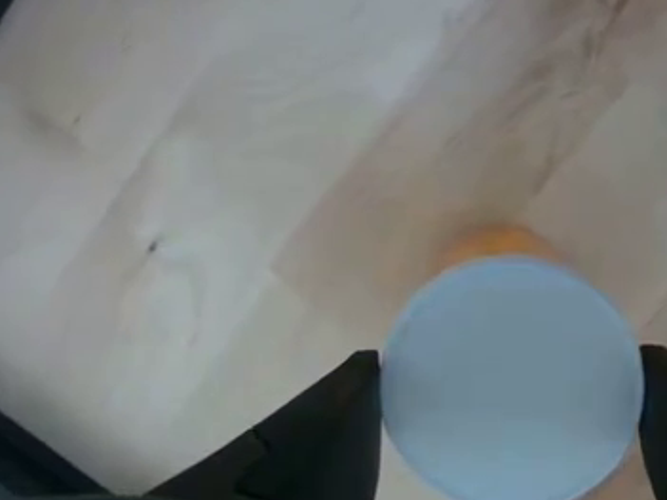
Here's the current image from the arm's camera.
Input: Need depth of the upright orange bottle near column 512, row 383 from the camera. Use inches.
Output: I'd estimate 4.0 in.
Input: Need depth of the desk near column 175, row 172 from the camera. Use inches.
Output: I'd estimate 7.1 in.
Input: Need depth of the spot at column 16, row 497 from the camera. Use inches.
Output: I'd estimate 7.7 in.
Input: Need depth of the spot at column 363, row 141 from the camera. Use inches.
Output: I'd estimate 6.5 in.
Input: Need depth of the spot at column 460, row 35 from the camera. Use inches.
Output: I'd estimate 6.1 in.
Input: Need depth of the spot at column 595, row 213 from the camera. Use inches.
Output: I'd estimate 6.0 in.
